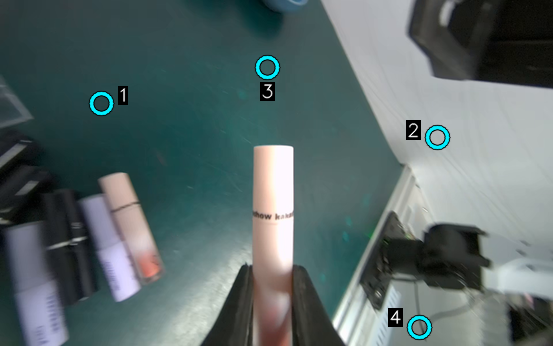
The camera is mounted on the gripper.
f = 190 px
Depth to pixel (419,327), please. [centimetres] approximately 42.9 centimeters
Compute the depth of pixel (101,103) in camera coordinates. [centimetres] approximately 18.2 centimeters
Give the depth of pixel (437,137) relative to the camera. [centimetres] approximately 49.9 centimeters
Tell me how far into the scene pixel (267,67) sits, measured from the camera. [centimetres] approximately 32.5 centimeters
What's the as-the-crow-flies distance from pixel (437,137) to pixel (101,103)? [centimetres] approximately 66.6 centimeters
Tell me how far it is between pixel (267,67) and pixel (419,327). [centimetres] approximately 60.2 centimeters
